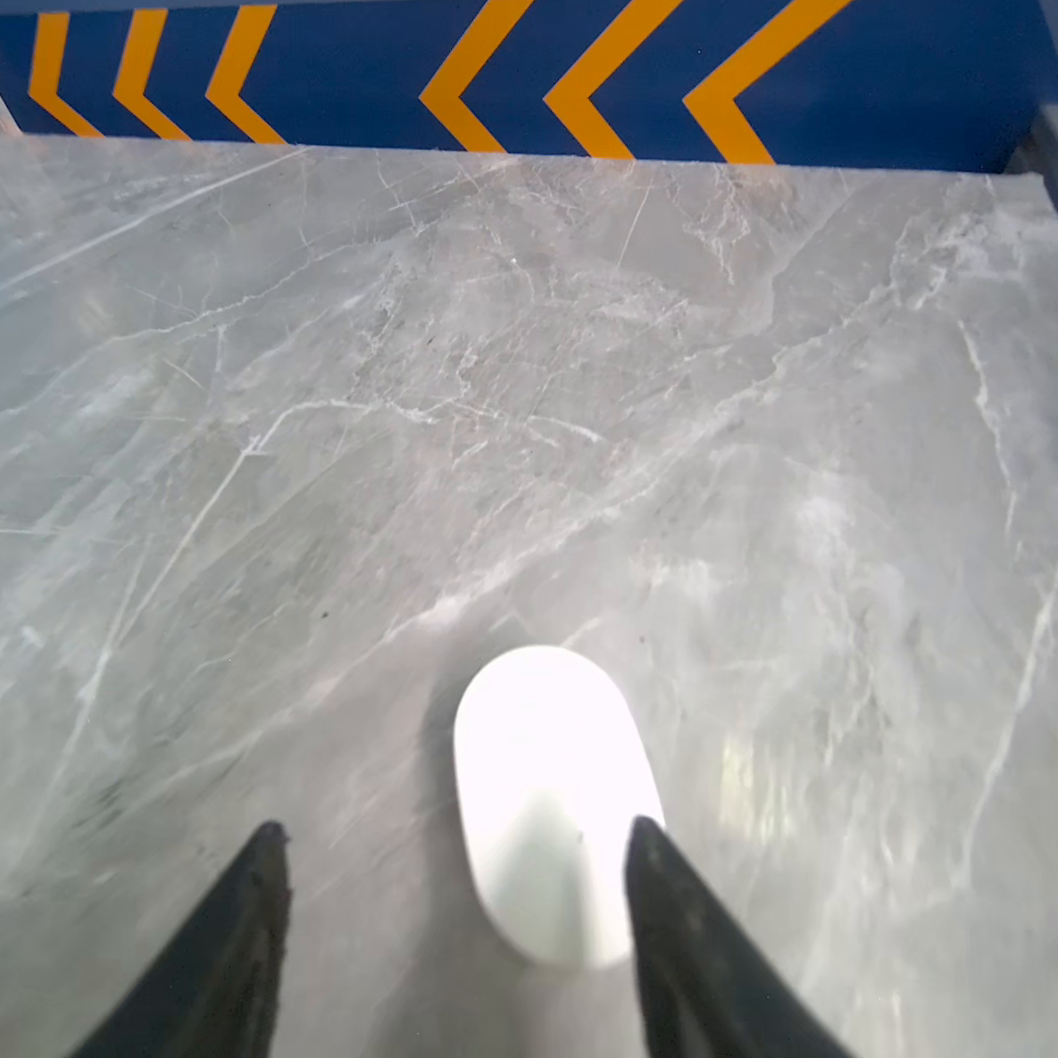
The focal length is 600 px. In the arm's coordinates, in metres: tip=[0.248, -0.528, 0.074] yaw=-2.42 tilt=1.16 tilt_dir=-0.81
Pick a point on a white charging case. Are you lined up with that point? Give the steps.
White charging case: pixel (548, 775)
Going straight down, the gripper lands at: (473, 913)
Gap right in the image ≈ 0.017 m
Gap up in the image ≈ 0.020 m
Image right, in the arm's axes = (cos(yaw), sin(yaw)) = (cos(-2.42), sin(-2.42)) = (-0.751, -0.661)
Image up, in the arm's axes = (-sin(yaw), cos(yaw)) = (0.661, -0.751)
Move = gap right · image right + gap up · image up = 0.017 · (-0.751, -0.661) + 0.020 · (0.661, -0.751) = (0.000, -0.026) m
Goal = tip + move = (0.248, -0.528) + (0.000, -0.026) = (0.248, -0.554) m
Distance to move = √(0.000² + (-0.026)²) = 0.026 m
Lined up (within 0.02 m)? 0.026 ≥ 0.02, so no
